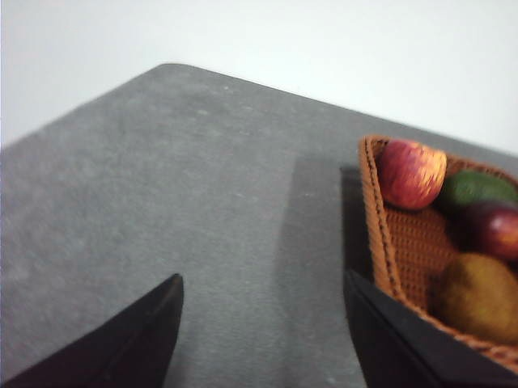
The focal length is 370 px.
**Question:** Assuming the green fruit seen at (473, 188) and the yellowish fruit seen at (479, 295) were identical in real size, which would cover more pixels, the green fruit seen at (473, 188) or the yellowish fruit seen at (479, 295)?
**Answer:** the yellowish fruit

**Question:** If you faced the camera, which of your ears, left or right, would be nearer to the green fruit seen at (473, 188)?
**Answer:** left

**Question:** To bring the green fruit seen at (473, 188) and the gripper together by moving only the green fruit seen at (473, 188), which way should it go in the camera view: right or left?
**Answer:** left

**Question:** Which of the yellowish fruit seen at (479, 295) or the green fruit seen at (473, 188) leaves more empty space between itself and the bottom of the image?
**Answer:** the green fruit

